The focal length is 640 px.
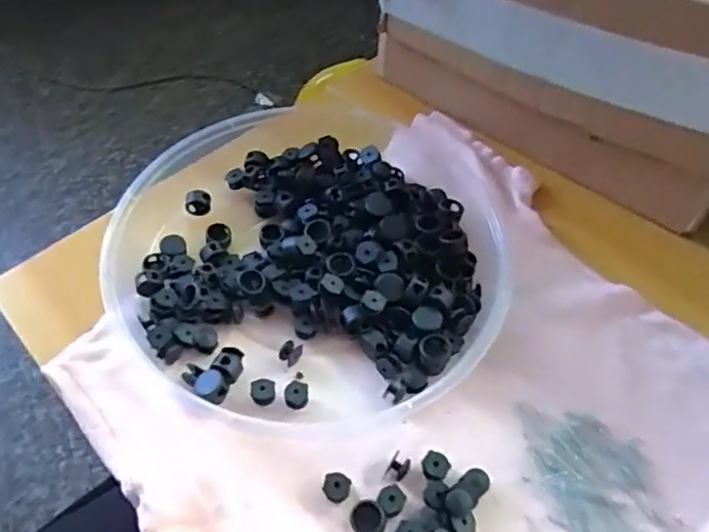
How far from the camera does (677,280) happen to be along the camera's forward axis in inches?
17.42

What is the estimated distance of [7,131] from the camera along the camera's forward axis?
45.26 inches

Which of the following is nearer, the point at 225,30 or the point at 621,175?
the point at 621,175

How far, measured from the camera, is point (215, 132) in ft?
1.404

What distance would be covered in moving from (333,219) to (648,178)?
0.675 ft

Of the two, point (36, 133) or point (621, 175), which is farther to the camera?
point (36, 133)

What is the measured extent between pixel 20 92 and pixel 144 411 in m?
1.184

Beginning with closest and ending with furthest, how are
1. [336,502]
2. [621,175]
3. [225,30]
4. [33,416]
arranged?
[336,502] → [621,175] → [33,416] → [225,30]

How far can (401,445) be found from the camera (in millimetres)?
338

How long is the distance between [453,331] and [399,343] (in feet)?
0.107

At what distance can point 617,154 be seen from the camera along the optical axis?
16.94 inches

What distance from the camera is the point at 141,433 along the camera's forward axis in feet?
1.086

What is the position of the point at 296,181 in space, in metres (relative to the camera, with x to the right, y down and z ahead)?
(-0.039, -0.057, 0.426)

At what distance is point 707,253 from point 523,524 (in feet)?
0.754

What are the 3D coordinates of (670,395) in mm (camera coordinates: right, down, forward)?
(173, 71, 363)

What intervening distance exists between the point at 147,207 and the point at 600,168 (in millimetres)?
319

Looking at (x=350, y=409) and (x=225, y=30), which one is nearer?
(x=350, y=409)

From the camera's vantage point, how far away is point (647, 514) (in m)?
0.324

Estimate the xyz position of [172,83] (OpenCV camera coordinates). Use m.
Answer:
(-0.387, -0.388, 1.327)

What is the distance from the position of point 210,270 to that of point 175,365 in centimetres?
6.4

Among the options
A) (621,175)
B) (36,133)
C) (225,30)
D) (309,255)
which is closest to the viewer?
(309,255)

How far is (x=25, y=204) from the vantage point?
112.1 cm

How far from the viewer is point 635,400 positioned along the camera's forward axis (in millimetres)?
360
